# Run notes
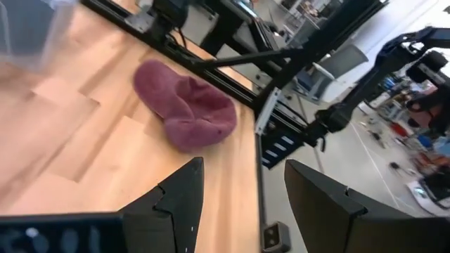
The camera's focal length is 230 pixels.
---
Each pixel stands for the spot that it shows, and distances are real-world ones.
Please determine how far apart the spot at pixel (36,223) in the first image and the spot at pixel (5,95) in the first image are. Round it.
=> about 46cm
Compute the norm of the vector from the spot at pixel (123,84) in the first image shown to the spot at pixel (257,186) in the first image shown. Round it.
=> about 42cm
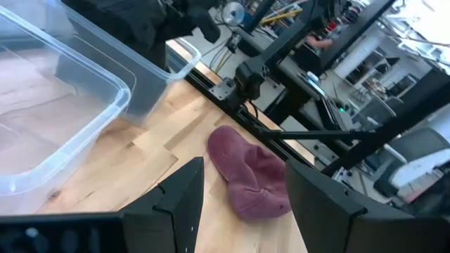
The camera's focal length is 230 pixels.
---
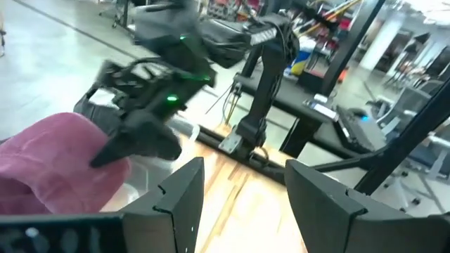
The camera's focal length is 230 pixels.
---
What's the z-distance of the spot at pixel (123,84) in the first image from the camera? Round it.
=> about 54cm
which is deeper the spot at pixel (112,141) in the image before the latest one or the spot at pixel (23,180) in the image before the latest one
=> the spot at pixel (112,141) in the image before the latest one
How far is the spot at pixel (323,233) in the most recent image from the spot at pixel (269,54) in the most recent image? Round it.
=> about 52cm
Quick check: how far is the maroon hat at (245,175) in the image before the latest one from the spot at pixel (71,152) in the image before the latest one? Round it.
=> about 37cm
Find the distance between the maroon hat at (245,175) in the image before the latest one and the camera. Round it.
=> about 52cm
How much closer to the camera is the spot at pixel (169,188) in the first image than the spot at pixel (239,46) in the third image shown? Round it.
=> 31cm
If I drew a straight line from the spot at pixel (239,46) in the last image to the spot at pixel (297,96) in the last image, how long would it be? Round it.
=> about 80cm
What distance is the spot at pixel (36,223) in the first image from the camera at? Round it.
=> about 3cm
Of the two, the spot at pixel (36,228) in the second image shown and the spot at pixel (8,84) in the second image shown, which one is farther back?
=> the spot at pixel (8,84) in the second image shown
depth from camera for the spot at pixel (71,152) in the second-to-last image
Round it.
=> about 21cm
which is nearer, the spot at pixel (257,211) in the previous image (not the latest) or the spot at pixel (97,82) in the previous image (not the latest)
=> the spot at pixel (97,82) in the previous image (not the latest)
